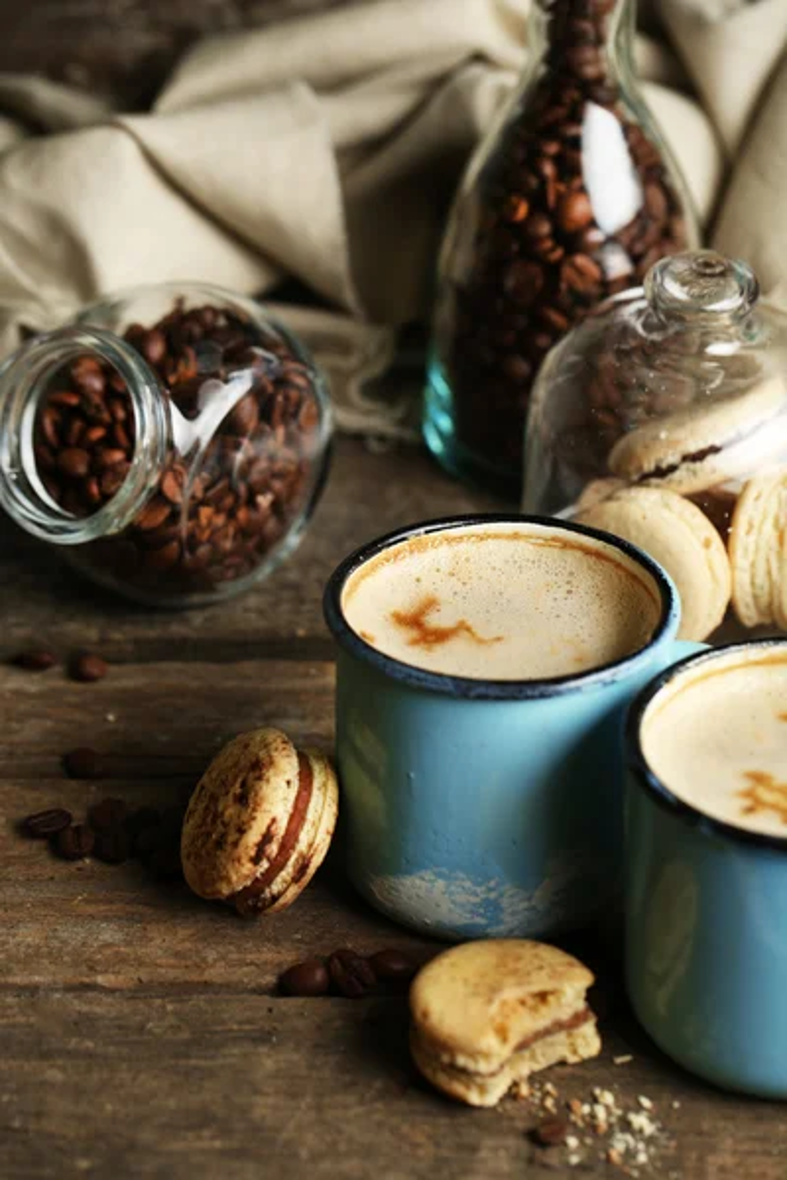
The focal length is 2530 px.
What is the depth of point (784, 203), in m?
0.848
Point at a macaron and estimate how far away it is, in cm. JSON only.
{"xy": [498, 1017], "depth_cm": 54.8}
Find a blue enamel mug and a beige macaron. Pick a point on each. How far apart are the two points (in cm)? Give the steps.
Blue enamel mug: pixel (486, 764), depth ≈ 57.2 cm
Beige macaron: pixel (258, 823), depth ≈ 59.0 cm
Offset in the image plane ≈ 5.5 cm
Depth offset = 59.0 - 57.2 = 1.8 cm
Distance = √(offset in the image plane² + depth offset²) = √(5.5² + 1.8²) = 5.8 cm
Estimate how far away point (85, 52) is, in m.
0.973
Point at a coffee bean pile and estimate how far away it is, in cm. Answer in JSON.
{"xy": [197, 474], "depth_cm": 71.5}
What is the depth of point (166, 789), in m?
0.665
